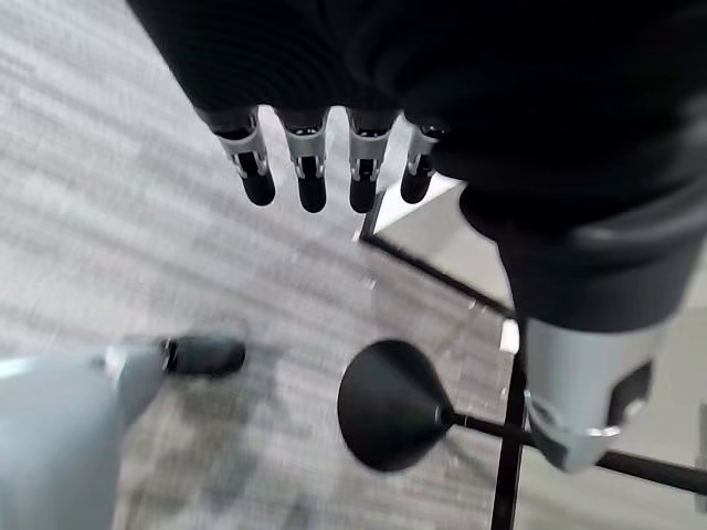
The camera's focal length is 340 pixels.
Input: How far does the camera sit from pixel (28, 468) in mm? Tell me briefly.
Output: The picture puts pixel (28, 468) at a depth of 169 millimetres.
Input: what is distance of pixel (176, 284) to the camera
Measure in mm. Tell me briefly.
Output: The scene depth at pixel (176, 284) is 553 millimetres.
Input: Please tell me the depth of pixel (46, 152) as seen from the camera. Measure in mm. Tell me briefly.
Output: The depth of pixel (46, 152) is 508 millimetres.
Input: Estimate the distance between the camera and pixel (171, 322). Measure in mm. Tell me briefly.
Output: Pixel (171, 322) has a depth from the camera of 540 millimetres.
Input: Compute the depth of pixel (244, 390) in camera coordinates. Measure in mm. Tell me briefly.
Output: Measured from the camera, pixel (244, 390) is 569 millimetres away.
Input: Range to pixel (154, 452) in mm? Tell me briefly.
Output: The distance between the lens and pixel (154, 452) is 500 millimetres.
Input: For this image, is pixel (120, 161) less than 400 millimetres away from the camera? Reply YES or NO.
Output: NO
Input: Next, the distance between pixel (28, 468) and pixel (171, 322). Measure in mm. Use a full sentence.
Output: Taking depth into account, pixel (28, 468) and pixel (171, 322) are 394 millimetres apart.
